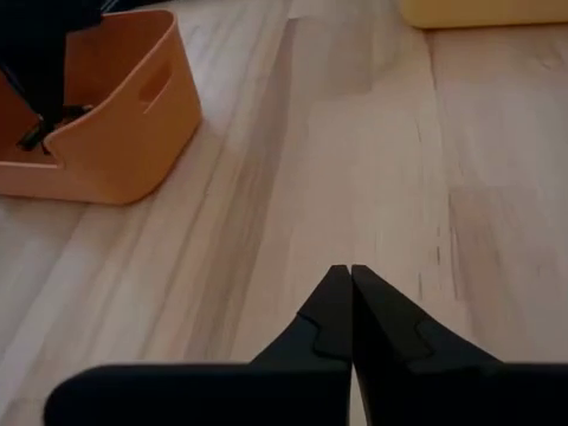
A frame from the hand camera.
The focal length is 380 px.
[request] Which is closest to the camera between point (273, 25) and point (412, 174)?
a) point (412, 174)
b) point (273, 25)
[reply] a
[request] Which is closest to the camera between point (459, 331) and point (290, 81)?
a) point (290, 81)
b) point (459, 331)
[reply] b
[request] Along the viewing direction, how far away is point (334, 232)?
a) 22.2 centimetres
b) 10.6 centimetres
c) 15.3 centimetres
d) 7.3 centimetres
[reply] a
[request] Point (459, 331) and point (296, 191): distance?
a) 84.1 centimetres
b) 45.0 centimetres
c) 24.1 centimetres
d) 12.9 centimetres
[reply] d
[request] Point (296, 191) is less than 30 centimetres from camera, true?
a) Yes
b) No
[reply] a
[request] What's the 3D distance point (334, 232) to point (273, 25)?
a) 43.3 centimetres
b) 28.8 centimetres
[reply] b
